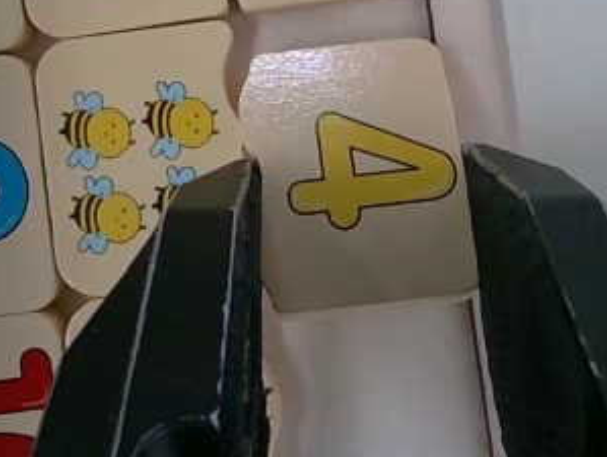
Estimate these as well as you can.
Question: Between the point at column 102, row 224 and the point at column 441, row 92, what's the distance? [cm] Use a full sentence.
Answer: Measured point to point, the point at column 102, row 224 and the point at column 441, row 92 are 4.9cm apart.

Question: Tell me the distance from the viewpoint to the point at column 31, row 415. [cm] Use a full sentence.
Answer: Measured from the camera, the point at column 31, row 415 is 11.2cm away.

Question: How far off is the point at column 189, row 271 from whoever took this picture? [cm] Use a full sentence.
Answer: In this image, the depth of the point at column 189, row 271 is roughly 7.6cm.

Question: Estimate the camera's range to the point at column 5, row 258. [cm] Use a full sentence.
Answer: From the viewpoint of this photo, the point at column 5, row 258 is 11.0cm away.

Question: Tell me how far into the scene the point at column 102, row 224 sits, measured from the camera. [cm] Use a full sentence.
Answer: From where the picture was taken, the point at column 102, row 224 is about 10.9cm away.

